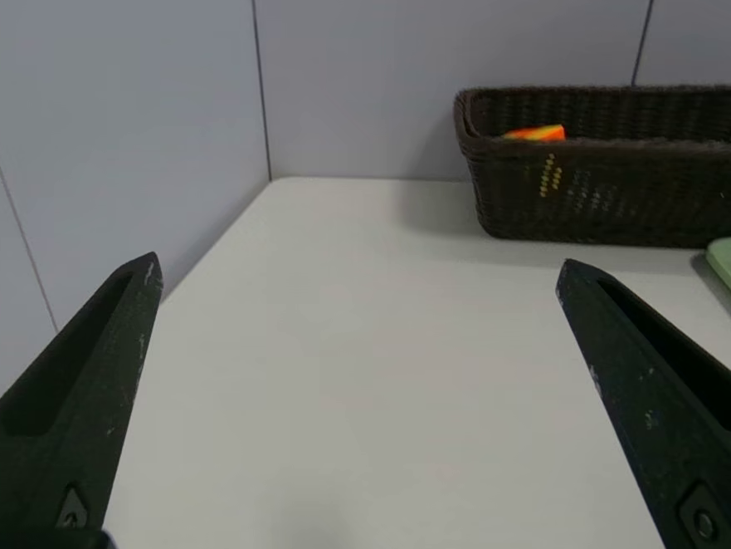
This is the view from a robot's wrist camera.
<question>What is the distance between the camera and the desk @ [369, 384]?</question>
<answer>Around 32.9 cm.</answer>
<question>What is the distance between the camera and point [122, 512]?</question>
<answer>Around 24.6 cm.</answer>
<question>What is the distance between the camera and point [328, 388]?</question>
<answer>Around 32.6 cm.</answer>
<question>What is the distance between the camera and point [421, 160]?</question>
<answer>Around 65.2 cm.</answer>
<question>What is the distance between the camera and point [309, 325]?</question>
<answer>Around 38.7 cm.</answer>
